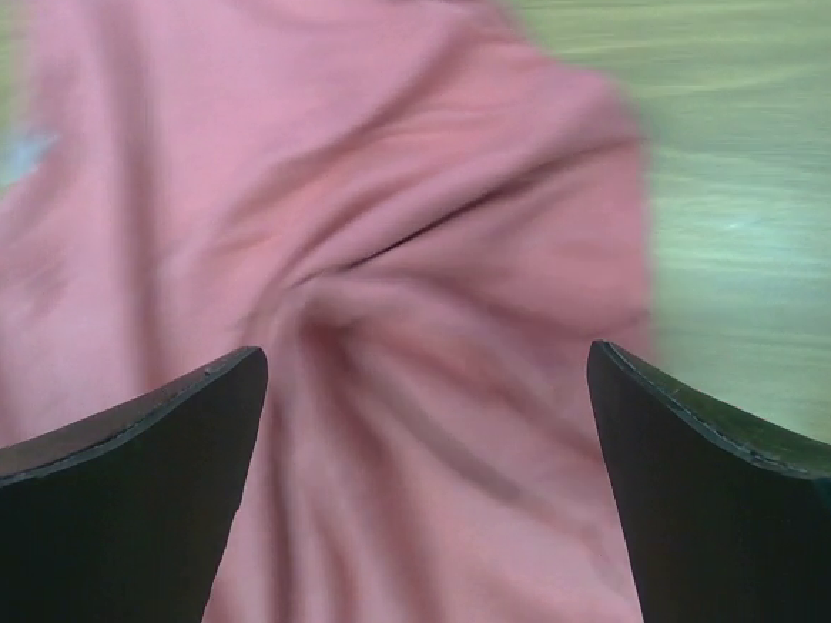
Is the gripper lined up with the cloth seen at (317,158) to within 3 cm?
no
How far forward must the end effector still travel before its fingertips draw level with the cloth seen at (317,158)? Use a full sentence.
The gripper's remaining advance to be level with the cloth seen at (317,158) is 14.8 cm.
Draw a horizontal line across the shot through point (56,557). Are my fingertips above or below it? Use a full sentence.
The fingertips appear above point (56,557) in the shot.
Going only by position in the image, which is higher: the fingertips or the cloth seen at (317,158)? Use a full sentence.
The cloth seen at (317,158) is higher in the image.
